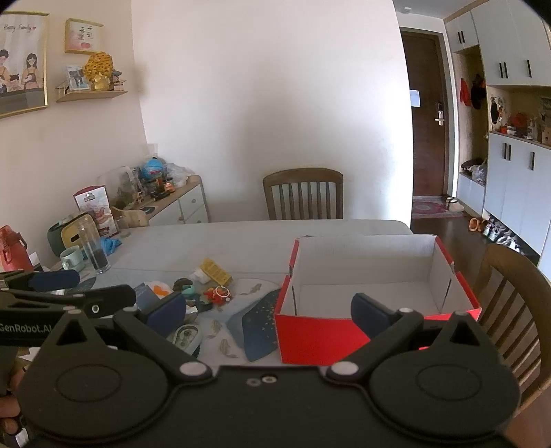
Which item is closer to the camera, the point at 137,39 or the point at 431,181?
the point at 137,39

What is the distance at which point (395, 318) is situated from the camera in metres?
0.09

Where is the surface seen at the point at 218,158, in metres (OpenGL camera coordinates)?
(-0.310, 0.460, -1.461)

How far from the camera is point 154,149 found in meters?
1.48

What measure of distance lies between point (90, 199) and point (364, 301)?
3.619 feet

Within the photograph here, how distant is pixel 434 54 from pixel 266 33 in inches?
91.84

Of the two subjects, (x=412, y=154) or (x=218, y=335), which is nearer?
(x=218, y=335)

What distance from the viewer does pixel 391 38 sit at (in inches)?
37.97

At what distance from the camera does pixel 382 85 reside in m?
1.11

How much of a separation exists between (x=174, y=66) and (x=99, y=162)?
2.389ft

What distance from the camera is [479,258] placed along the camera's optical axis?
1568mm

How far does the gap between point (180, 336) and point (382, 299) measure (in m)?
0.38

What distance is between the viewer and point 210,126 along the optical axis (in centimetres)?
137.8

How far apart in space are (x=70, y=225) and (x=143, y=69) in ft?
3.82

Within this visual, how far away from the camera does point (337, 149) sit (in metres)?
1.32

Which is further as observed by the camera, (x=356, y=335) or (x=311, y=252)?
(x=311, y=252)

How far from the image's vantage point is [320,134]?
4.266 ft

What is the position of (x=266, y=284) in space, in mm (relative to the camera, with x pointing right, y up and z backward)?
(-9, -106, -545)

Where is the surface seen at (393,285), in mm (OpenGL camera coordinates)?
(245, -100, -464)

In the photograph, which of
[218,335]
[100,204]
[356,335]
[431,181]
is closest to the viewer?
[356,335]

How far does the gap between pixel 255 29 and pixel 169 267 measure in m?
1.30

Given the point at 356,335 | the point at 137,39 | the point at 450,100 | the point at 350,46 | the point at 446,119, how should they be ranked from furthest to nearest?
the point at 446,119, the point at 450,100, the point at 137,39, the point at 350,46, the point at 356,335

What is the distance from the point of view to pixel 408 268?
45.0cm
